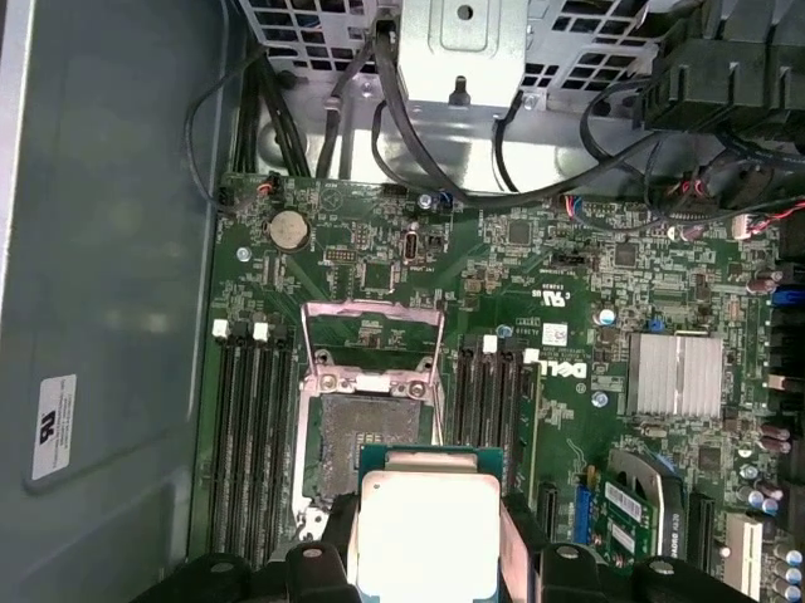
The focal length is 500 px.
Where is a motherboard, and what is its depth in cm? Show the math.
Location: (601, 357)
Endpoints: (204, 365), (769, 409)
Apparent span = √((769 - 204)² + (409 - 365)²) = 567 px
Physical span ≈ 30.1 cm
Distance from the camera = focal length × physical span / apparent span = 500 × 30.1 / 567 = 26.5 cm
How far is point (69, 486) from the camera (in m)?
0.16
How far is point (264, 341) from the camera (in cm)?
25.3
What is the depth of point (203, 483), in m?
0.26
